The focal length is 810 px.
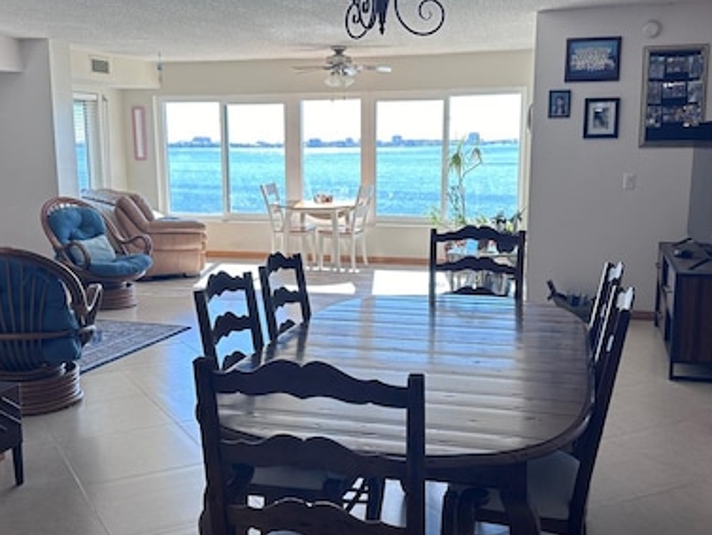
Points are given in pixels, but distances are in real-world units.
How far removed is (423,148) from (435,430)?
24.8 feet

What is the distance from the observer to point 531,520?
1.86 meters

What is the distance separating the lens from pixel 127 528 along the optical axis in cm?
291

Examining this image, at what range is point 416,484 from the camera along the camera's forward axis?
1.50 meters

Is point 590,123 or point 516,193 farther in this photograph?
point 516,193

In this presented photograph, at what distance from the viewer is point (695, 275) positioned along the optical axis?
459cm

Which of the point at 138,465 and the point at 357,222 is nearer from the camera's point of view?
the point at 138,465

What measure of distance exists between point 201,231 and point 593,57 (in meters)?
4.24

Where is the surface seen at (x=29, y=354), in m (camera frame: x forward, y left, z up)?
(4.06, 1.66, -0.44)

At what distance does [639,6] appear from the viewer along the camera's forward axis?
583 centimetres

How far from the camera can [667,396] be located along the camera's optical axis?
4.43m

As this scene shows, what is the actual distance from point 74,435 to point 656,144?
447 cm

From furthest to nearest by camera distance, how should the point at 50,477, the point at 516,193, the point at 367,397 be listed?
the point at 516,193
the point at 50,477
the point at 367,397

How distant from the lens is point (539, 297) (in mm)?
6444

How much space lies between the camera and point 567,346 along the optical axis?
2.75m

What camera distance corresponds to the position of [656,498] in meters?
3.18

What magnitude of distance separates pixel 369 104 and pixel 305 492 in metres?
7.54

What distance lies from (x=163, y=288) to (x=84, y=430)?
13.0 ft

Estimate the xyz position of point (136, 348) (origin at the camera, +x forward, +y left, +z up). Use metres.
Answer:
(5.46, 1.49, -0.55)

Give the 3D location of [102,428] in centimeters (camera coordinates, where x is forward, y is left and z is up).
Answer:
(394, 125, -79)

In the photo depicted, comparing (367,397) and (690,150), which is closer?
(367,397)

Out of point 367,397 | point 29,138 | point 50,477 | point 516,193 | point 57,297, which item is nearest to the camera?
point 367,397

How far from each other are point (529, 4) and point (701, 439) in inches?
127
